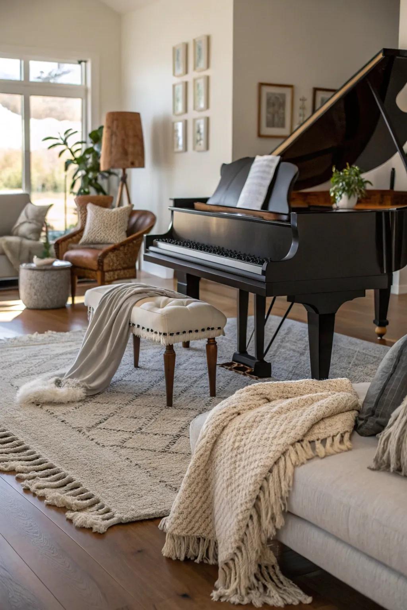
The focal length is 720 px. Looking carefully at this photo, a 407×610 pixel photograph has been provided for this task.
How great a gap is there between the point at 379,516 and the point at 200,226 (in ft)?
10.6

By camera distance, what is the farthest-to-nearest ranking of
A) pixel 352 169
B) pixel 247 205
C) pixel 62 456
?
pixel 352 169 > pixel 247 205 > pixel 62 456

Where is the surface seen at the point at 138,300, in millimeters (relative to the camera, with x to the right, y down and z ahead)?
(-356, -23, 3990)

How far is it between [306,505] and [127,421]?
5.69ft

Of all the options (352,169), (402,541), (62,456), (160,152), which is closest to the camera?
(402,541)

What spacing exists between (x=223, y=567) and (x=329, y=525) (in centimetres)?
42

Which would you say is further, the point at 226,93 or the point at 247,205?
the point at 226,93

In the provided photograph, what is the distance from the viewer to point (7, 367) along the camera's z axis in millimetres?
4504

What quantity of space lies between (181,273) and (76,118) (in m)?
5.10

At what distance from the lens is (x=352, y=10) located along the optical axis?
7.88m

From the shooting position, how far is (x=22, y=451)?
3.12 meters

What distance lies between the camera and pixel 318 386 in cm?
232

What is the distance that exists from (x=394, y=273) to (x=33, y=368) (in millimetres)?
4266

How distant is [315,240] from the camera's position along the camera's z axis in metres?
3.75

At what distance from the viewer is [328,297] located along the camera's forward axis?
3.80m

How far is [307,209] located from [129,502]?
3.10 metres

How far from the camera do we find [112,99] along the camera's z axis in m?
9.45

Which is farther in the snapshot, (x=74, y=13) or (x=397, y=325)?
(x=74, y=13)

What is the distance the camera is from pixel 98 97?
9336mm

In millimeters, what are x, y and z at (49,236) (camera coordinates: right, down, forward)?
(-1944, -873, 9164)

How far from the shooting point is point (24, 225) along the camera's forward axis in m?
7.75

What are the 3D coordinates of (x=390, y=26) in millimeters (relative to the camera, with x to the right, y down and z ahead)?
(2118, -3168, 8219)

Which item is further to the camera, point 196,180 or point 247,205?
point 196,180
